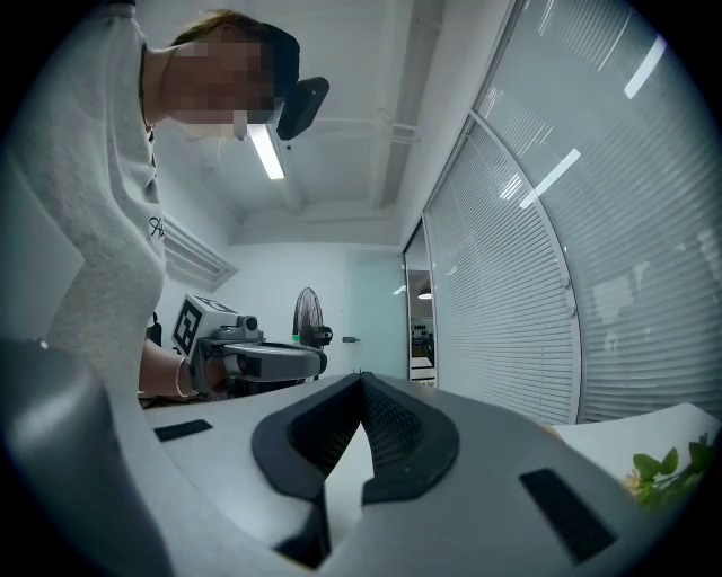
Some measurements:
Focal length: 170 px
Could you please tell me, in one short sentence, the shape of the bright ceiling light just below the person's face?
It is a long, narrow rectangle.
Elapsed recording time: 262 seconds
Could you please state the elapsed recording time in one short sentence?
The elapsed recording time is 262 seconds.
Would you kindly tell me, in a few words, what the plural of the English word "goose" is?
The plural is "geese".
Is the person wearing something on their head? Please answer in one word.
Yes
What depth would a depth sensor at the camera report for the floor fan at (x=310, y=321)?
1.32 metres.
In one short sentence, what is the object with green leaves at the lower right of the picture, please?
It is a plant.
